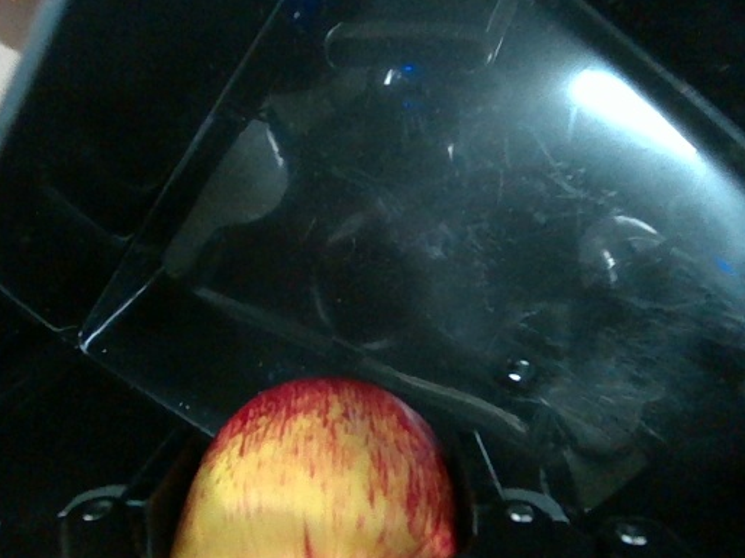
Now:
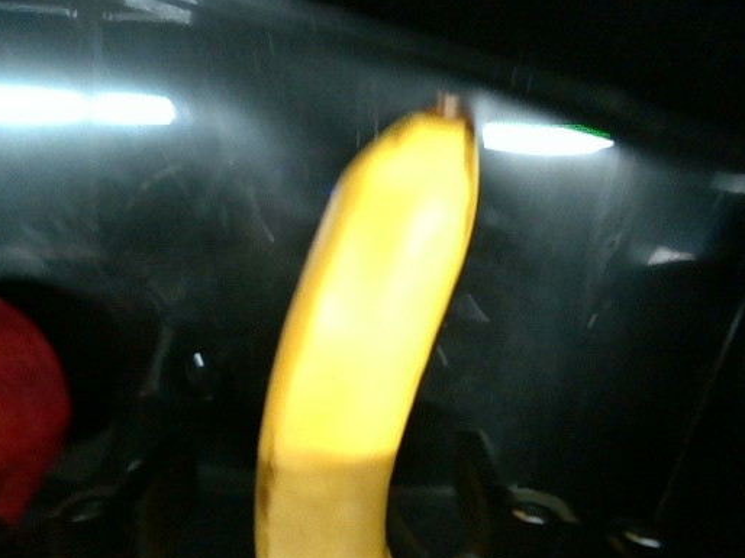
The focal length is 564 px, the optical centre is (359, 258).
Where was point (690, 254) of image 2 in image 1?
out of view
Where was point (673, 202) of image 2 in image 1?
out of view
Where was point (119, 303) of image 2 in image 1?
[488, 306]
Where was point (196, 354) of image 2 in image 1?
[523, 360]
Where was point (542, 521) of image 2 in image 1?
on the gripper
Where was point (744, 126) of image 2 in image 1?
out of view
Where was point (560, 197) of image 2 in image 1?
out of view
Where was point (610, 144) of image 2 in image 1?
out of view
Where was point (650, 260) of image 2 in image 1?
out of view
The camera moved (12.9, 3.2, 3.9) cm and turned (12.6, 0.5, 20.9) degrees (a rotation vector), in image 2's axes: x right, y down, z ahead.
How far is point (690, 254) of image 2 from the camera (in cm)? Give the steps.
In image 1: out of view, so can't triangulate
Depth ≈ 16.3 cm
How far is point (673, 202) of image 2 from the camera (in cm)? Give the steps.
In image 1: out of view, so can't triangulate
Depth ≈ 16.1 cm
